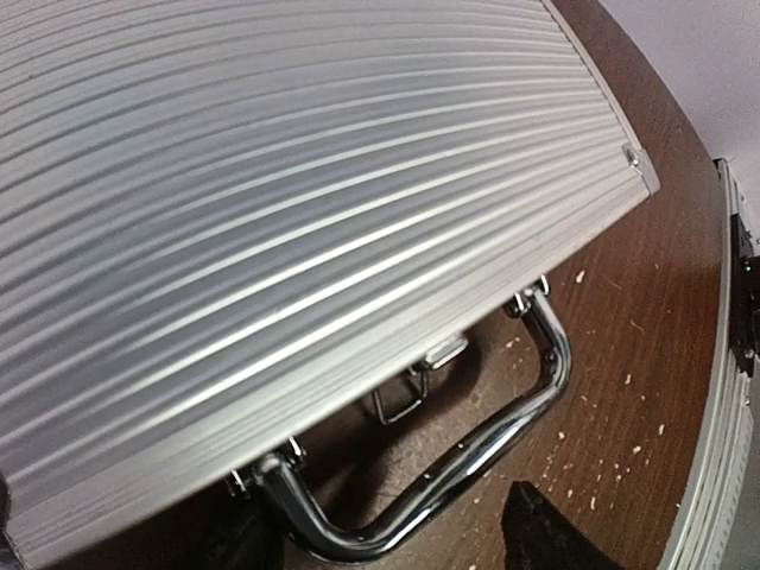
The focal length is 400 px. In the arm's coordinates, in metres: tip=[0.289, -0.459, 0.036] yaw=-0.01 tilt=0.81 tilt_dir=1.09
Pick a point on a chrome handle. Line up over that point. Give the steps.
Chrome handle: pixel (479, 450)
Spot straight below the gripper: (394, 503)
Offset right in the image ≈ 0.025 m
Offset up in the image ≈ 0.013 m
Image right, in the arm's axes = (cos(yaw), sin(yaw)) = (cos(-0.01), sin(-0.01)) = (1.000, -0.010)
Image up, in the arm's axes = (-sin(yaw), cos(yaw)) = (0.010, 1.000)
Move = offset right × image right + offset up × image up = 0.025 × (1.000, -0.010) + 0.013 × (0.010, 1.000) = (0.025, 0.013) m
New position = tip + move = (0.289, -0.459) + (0.025, 0.013) = (0.314, -0.446) m
Length of the move = √(0.025² + 0.013²) = 0.028 m
Already lined up (within 0.02 m)? 0.028 ≥ 0.02, so no
